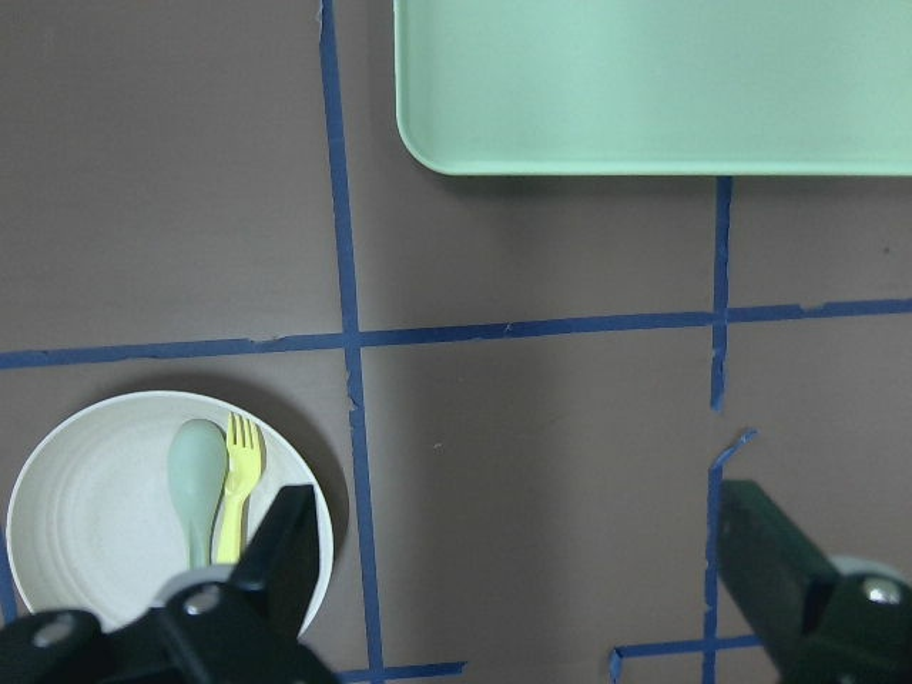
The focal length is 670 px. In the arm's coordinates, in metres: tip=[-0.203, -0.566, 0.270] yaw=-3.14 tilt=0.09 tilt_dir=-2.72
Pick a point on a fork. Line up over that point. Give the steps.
Fork: at (242, 438)
Where the gripper would land: (459, 330)
Gap right in the picture ≈ -0.137 m
Gap up in the picture ≈ -0.064 m
Picture right, in the arm's axes = (cos(yaw), sin(yaw)) = (cos(-3.14), sin(-3.14)) = (-1.000, -0.002)
Picture up, in the arm's axes = (-sin(yaw), cos(yaw)) = (0.002, -1.000)
Move = gap right × picture right + gap up × picture up = -0.137 × (-1.000, -0.002) + (-0.064) × (0.002, -1.000) = (0.137, 0.064) m
Goal = tip + move = (-0.203, -0.566) + (0.137, 0.064) = (-0.066, -0.502) m
Distance to move = √(0.137² + 0.064²) = 0.151 m
Lined up to begin with (within 0.02 m)? 0.151 ≥ 0.02, so no
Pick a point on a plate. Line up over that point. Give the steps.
Plate: at (93, 527)
Where the gripper would land: (459, 330)
Gap right in the picture ≈ -0.241 m
Gap up in the picture ≈ -0.126 m
Picture right, in the arm's axes = (cos(yaw), sin(yaw)) = (cos(-3.14), sin(-3.14)) = (-1.000, -0.002)
Picture up, in the arm's axes = (-sin(yaw), cos(yaw)) = (0.002, -1.000)
Move = gap right × picture right + gap up × picture up = -0.241 × (-1.000, -0.002) + (-0.126) × (0.002, -1.000) = (0.241, 0.126) m
Goal = tip + move = (-0.203, -0.566) + (0.241, 0.126) = (0.038, -0.440) m
Distance to move = √(0.241² + 0.126²) = 0.272 m
Lined up to begin with (within 0.02 m)? 0.272 ≥ 0.02, so no
